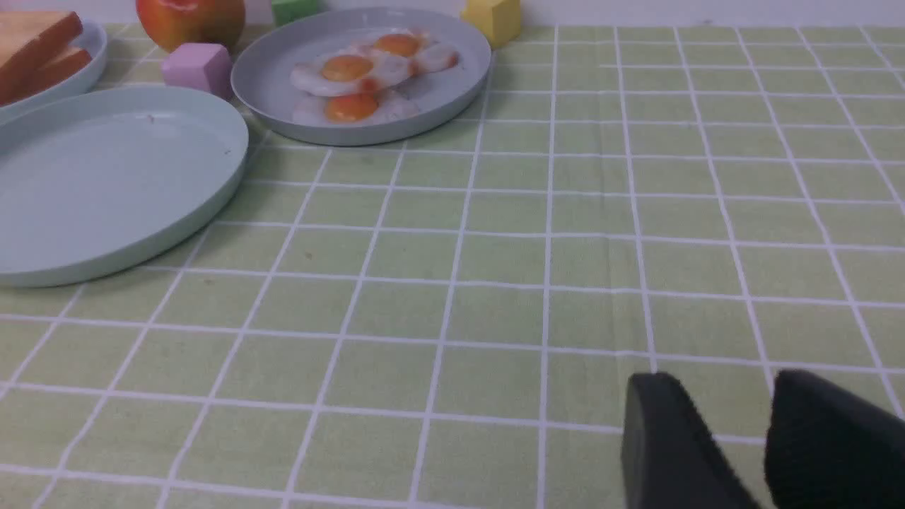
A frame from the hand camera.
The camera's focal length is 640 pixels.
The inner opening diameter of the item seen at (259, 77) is 17.8 cm.
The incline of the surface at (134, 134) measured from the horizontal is 3 deg.
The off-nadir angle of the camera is 48 deg.
